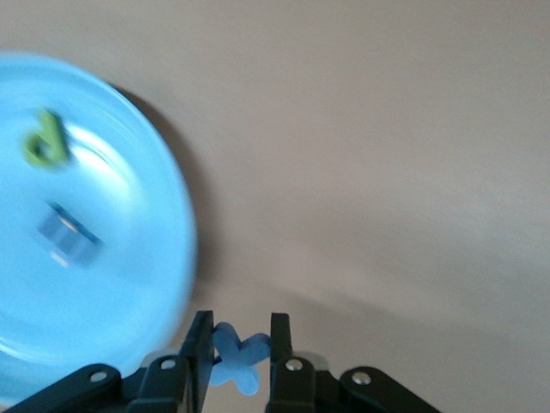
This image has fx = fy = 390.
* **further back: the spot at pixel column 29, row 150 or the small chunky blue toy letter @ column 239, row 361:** The spot at pixel column 29, row 150.
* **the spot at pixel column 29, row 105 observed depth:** 0.227 meters.
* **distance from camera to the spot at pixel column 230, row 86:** 0.228 meters.
